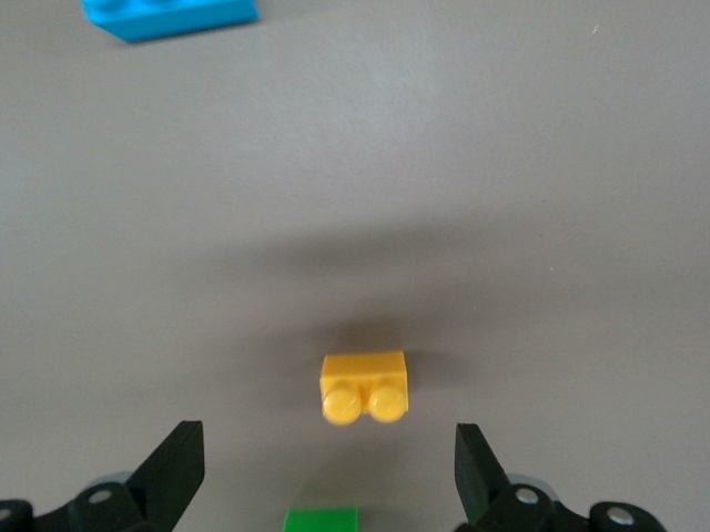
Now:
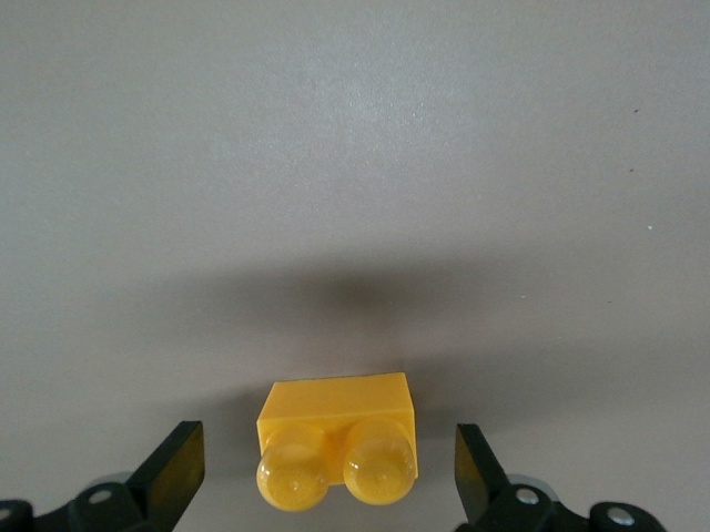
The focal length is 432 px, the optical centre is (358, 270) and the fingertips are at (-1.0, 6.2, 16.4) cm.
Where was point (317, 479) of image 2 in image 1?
[355, 408]
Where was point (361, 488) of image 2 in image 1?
[378, 413]
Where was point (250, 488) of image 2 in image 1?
[310, 417]
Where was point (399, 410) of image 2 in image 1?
[398, 374]
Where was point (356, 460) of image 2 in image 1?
[375, 399]
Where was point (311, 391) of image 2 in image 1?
[347, 361]
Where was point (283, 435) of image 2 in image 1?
[335, 384]
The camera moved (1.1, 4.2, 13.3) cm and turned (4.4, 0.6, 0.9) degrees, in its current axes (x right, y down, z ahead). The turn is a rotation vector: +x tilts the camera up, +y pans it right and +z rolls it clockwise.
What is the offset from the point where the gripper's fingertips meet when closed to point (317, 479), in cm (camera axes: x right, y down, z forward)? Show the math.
Match in image 1: (355, 408)
Lens distortion: small
Without the rotation = (355, 408) rotated by (-4.4, -0.6, -0.9) degrees = (353, 446)
Parallax in x = 353 − 317 = 36 px
Pixels from centre = 353 − 358 = -5 px
Depth = (focal length × move right − pixels from centre × move ahead) / parallax = (432 × 1.1 − (-5) × 13.3) / 36 = (475.2 − (-66.5)) / 36 = 541.7 / 36 = 15.0 cm
Right of the camera = (x − centre x) × depth / focal length = (317 − 358) × 15.0 / 432 = -1.4 cm
Down from the camera = (y − centre y) × depth / focal length = (479 − 270) × 15.0 / 432 = 7.3 cm
From the fingertips = (right, down, depth) − fingertips = (-1.4, 7.3, 15.0) − (-1.0, 6.2, 16.4) = (-0.4, 1.1, -1.4) cm
Is that point where the fingertips would close? maybe
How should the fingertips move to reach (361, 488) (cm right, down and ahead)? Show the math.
Match in image 1: (378, 413)
Lens distortion: small
Without the rotation = (378, 413) rotated by (-4.4, -0.6, -0.9) degrees = (377, 450)
Parallax in y = 450 − 488 = -38 px
Pixels from centre = 450 − 270 = 180 px
Depth = (focal length × move down − pixels from centre × move ahead) / parallax = (432 × 4.2 − 180 × 13.3) / (-38) = (1814.4 − 2394) / (-38) = -579.6 / (-38) = 15.3 cm
Right of the camera = (x − centre x) × depth / focal length = (361 − 358) × 15.3 / 432 = 0.1 cm
Down from the camera = (y − centre y) × depth / focal length = (488 − 270) × 15.3 / 432 = 7.7 cm
From the fingertips = (right, down, depth) − fingertips = (0.1, 7.7, 15.3) − (-1.0, 6.2, 16.4) = (1.1, 1.5, -1.1) cm
Is that point where the fingertips would close? maybe
